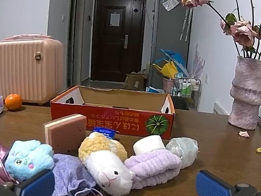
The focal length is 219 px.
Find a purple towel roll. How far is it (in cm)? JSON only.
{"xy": [153, 166], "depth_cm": 35.4}
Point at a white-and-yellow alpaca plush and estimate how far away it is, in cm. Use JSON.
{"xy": [109, 166], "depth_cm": 31.6}
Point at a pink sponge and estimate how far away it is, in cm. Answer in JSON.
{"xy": [65, 132], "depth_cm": 43.9}
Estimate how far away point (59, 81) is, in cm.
80.2
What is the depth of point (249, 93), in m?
0.620
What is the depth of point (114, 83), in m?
4.868
